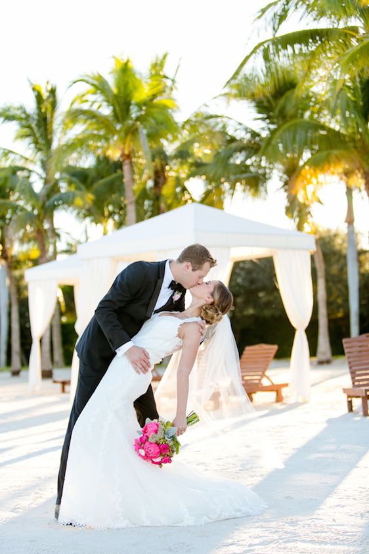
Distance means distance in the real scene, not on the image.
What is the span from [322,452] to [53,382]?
8.54 meters

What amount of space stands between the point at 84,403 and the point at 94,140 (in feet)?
40.5

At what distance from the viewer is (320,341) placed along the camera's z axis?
65.1 ft

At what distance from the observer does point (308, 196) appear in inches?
666

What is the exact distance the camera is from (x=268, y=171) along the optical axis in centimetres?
2047

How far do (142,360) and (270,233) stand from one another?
6.84 metres

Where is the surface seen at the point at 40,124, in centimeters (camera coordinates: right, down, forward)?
(-416, -439, 2128)

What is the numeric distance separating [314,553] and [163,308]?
1707 millimetres

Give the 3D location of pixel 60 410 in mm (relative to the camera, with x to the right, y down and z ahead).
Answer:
(-1920, 2057, 11383)

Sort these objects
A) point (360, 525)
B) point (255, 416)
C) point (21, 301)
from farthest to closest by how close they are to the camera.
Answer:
point (21, 301) → point (255, 416) → point (360, 525)

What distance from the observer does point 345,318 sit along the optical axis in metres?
25.0

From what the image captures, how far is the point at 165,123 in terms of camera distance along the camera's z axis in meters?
16.1

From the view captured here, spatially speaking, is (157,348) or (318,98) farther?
(318,98)

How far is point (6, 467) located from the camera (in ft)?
21.4

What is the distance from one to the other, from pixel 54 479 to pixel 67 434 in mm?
1451

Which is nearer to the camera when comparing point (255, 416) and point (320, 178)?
point (255, 416)

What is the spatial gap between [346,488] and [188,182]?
1753 cm

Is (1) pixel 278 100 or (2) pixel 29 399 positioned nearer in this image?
(2) pixel 29 399

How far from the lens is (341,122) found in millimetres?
15000

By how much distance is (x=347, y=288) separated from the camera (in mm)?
24797

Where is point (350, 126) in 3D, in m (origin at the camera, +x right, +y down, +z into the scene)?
(3.39, -3.07, 15.04)

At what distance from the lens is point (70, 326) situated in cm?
2845

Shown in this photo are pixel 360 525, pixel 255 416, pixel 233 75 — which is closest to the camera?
pixel 360 525
